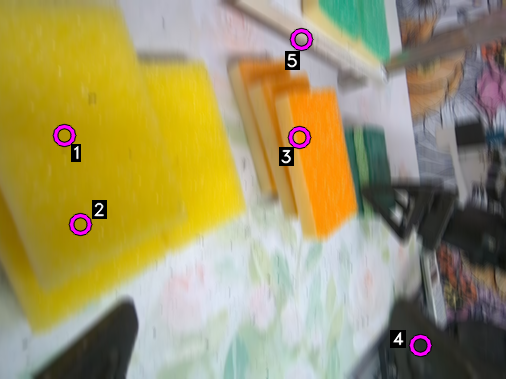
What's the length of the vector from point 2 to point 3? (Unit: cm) Measured in 3D, the distance from point 2 to point 3 is 15.0 centimetres.
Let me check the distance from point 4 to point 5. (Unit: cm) Measured in 3D, the distance from point 4 to point 5 is 23.0 centimetres.
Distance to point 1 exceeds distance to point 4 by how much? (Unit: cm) The depth gap between point 4 and the farther point 1 is 3.6 centimetres.
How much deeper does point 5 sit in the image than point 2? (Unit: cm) Depth-wise, point 5 exceeds point 2 by 11.0 centimetres.
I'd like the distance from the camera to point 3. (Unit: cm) The depth of point 3 is 20.4 centimetres.
